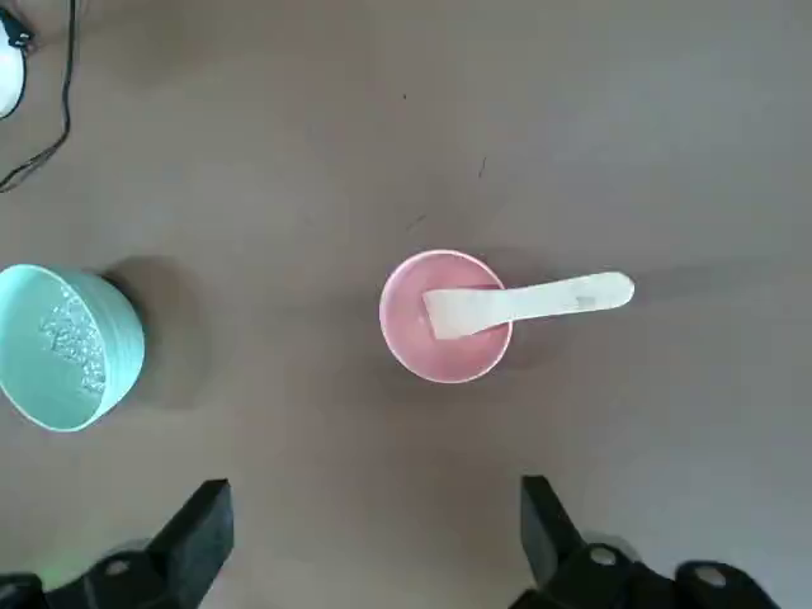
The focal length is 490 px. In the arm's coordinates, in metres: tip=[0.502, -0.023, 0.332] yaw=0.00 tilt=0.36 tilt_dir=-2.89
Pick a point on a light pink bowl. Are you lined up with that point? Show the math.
Light pink bowl: pixel (461, 360)
Going straight down, the gripper lands at: (509, 308)
Error right in the image ≈ -0.047 m
Error up in the image ≈ -0.058 m
Image right, in the arm's axes = (cos(yaw), sin(yaw)) = (cos(0.00), sin(0.00)) = (1.000, 0.000)
Image up, in the arm's axes = (-sin(yaw), cos(yaw)) = (0.000, 1.000)
Move = error right · image right + error up · image up = -0.047 · (1.000, 0.000) + (-0.058) · (0.000, 1.000) = (-0.047, -0.058) m
Goal = tip + move = (0.502, -0.023) + (-0.047, -0.058) = (0.455, -0.081) m
Distance to move = √((-0.047)² + (-0.058)²) = 0.075 m
Lined up (within 0.02 m)? 0.075 ≥ 0.02, so no
